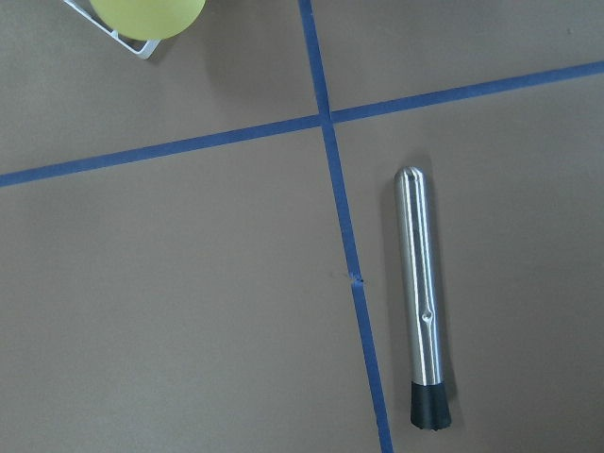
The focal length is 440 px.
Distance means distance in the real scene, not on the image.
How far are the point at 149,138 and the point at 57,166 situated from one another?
81mm

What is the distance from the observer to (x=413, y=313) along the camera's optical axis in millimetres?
354

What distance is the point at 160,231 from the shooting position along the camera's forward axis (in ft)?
1.20

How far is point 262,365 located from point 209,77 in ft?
0.80

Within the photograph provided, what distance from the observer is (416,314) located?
354mm

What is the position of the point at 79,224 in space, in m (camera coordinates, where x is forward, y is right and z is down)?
(0.366, -0.186, -0.004)

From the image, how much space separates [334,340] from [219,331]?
9.7 centimetres

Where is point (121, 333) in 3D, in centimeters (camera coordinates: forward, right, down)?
(37.2, -15.3, 8.9)

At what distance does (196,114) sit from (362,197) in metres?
0.15

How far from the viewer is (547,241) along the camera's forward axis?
36.3 cm

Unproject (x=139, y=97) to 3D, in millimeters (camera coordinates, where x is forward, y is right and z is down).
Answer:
(359, -134, -108)

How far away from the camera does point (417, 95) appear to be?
1.171ft

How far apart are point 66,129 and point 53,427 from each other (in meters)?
0.26

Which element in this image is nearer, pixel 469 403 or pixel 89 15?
pixel 89 15

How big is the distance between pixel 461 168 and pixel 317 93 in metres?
0.13

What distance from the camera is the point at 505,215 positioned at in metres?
0.36

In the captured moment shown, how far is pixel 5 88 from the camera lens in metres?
0.36

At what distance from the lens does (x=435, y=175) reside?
360mm

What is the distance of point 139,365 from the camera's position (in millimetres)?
373
